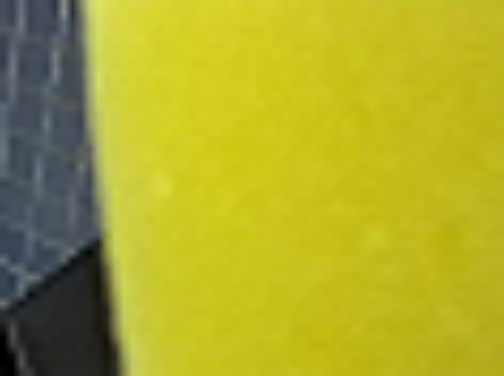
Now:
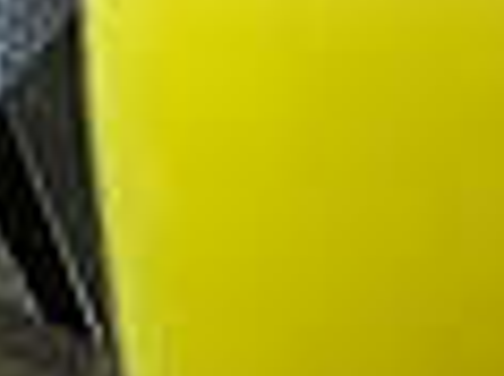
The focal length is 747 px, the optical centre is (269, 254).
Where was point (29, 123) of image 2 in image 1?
[29, 349]
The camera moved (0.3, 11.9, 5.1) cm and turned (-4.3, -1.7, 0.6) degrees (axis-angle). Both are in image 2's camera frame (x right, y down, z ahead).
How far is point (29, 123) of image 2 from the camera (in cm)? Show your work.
Same point in image 1: (29, 349)
Lens distortion: small
Without the rotation = (29, 349) rotated by (4.3, 1.7, -0.6) degrees = (55, 294)
Shift in y = 294 − 123 = 171 px
Pixels from centre = 294 − 254 = 40 px
Depth = (focal length × move down − pixels from centre × move ahead) / shift = (747 × 11.9 − 40 × 5.1) / 171 = (8889.3 − 204) / 171 = 8685.3 / 171 = 50.8 cm
